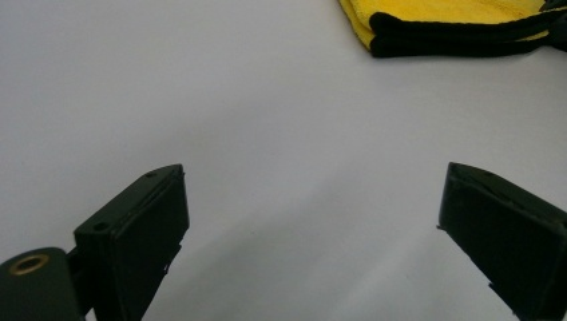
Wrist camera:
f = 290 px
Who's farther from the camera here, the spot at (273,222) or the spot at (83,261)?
That's the spot at (273,222).
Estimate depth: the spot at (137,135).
About 156 millimetres.
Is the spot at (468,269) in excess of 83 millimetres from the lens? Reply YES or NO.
YES
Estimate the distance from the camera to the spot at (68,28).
Looks like 203 millimetres.
